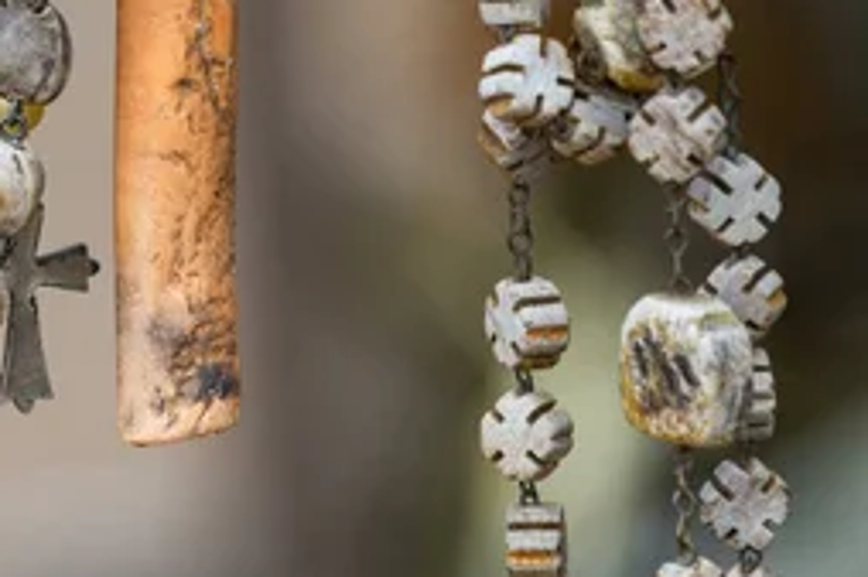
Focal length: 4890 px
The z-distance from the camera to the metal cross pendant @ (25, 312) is 51.4 centimetres.
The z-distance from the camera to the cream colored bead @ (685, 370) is 49.2 centimetres.
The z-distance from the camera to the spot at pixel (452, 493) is 66.9 centimetres.
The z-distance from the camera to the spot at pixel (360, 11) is 66.3 centimetres.
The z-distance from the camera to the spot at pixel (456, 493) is 66.9 centimetres.
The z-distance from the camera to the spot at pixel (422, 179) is 66.6 centimetres.
